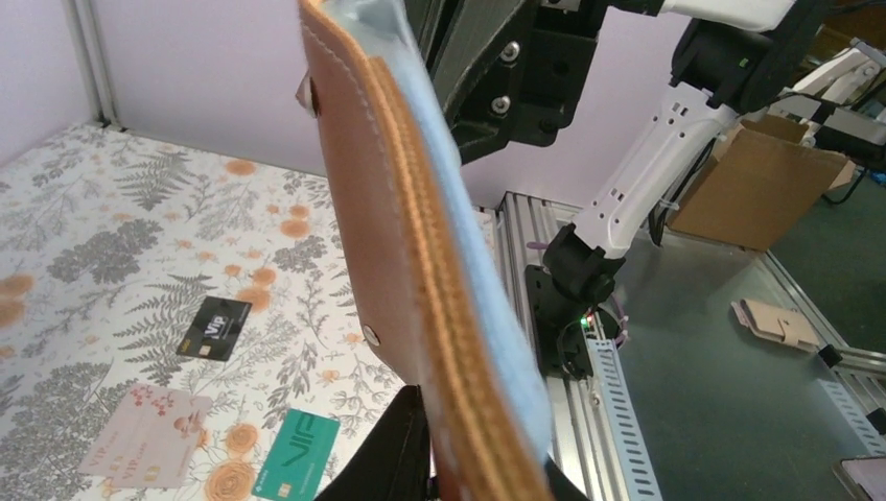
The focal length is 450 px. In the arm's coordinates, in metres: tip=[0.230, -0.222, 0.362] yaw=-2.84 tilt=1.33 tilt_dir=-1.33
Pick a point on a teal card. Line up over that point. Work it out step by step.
Teal card: pixel (290, 475)
Going straight down, the gripper lands at: (453, 412)
Offset right in the picture ≈ -0.068 m
Offset up in the picture ≈ 0.134 m (measured in the arm's xy plane; from this camera angle, the point appears below the landing spot)
Picture right, in the arm's axes = (cos(yaw), sin(yaw)) = (cos(-2.84), sin(-2.84)) = (-0.955, -0.297)
Picture up, in the arm's axes = (-sin(yaw), cos(yaw)) = (0.297, -0.955)
Move = offset right × picture right + offset up × picture up = -0.068 × (-0.955, -0.297) + 0.134 × (0.297, -0.955) = (0.105, -0.108) m
Goal = tip + move = (0.230, -0.222) + (0.105, -0.108) = (0.335, -0.330) m
Distance to move = √(0.105² + (-0.108)²) = 0.151 m
Lined up already (within 0.02 m)? 0.151 ≥ 0.02, so no
